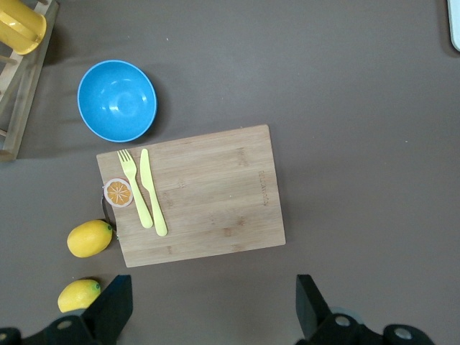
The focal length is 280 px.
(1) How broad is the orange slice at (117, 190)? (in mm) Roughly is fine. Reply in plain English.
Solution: The estimated width of the orange slice at (117, 190) is 56 mm.
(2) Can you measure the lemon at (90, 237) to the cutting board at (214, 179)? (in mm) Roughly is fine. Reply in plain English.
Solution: The cutting board at (214, 179) lies at a distance from the lemon at (90, 237) of about 257 mm.
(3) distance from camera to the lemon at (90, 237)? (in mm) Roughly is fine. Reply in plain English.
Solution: The range from the camera to the lemon at (90, 237) is 519 mm.
